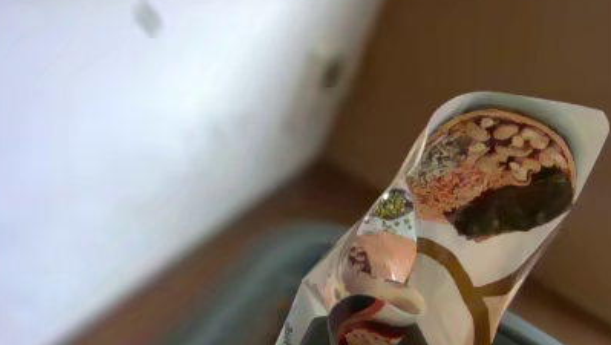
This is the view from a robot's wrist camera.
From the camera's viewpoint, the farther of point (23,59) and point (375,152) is point (375,152).
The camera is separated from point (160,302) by 23.3 inches.
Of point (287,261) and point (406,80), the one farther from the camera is point (406,80).
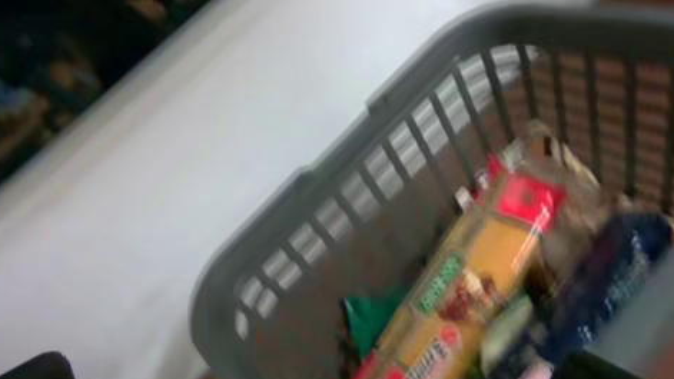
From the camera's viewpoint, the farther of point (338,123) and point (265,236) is point (338,123).
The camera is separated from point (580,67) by 17.1 inches.
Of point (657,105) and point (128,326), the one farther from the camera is point (128,326).
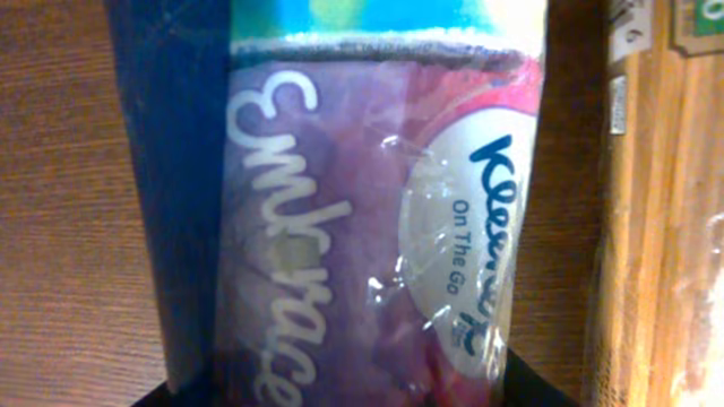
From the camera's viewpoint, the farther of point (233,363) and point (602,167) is point (602,167).
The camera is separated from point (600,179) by 4.0 inches.
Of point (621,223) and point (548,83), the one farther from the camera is point (548,83).
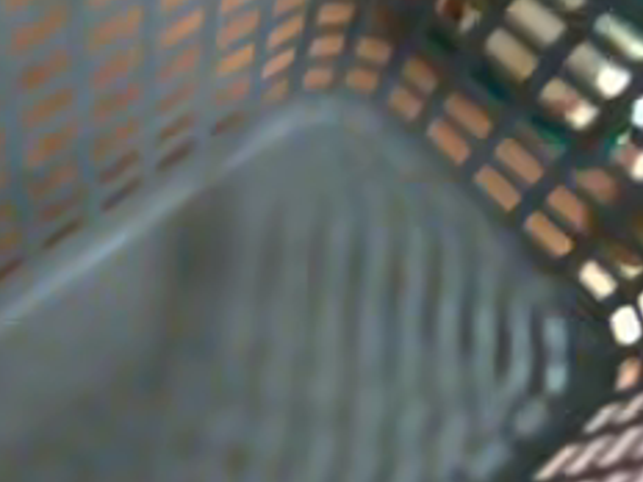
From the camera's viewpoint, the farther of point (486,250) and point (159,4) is point (486,250).
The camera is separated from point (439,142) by 20.2 inches.
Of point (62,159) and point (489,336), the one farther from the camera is point (489,336).
